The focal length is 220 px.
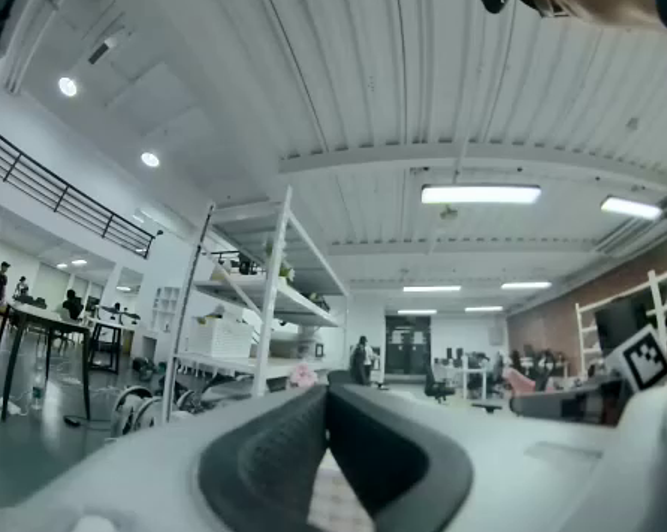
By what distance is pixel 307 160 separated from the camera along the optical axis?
2103mm

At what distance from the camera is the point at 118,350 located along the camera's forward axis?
8.309 ft

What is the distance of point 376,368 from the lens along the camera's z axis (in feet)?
15.272

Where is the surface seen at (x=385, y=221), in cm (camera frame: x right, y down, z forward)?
(74.3, -63.7, 319.9)

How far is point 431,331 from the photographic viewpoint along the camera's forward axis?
15.294 feet

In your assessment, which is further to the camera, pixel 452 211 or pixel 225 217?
pixel 452 211

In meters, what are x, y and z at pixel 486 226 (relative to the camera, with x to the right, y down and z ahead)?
(2.294, -0.607, 3.035)

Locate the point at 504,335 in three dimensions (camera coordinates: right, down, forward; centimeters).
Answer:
(381.1, 150.0, 423.6)

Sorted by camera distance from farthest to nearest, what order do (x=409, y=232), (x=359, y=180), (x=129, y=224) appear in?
(x=129, y=224), (x=409, y=232), (x=359, y=180)

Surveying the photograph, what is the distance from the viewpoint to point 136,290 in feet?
15.935

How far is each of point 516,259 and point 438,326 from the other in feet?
6.962

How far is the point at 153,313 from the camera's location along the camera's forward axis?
4.587 m

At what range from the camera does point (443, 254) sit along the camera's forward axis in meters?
3.933

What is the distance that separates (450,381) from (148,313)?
7.218 m

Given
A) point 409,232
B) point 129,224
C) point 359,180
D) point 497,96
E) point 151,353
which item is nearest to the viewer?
point 497,96

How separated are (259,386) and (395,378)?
4.433 metres

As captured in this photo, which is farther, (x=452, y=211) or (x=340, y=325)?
(x=340, y=325)

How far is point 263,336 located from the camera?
3.130 feet

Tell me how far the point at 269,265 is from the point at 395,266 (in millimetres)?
3844

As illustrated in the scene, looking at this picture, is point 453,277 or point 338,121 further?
point 453,277

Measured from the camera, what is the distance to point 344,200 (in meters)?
2.832

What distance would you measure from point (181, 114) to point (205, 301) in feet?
12.359

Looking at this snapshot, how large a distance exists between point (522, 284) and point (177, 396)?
19.571 ft
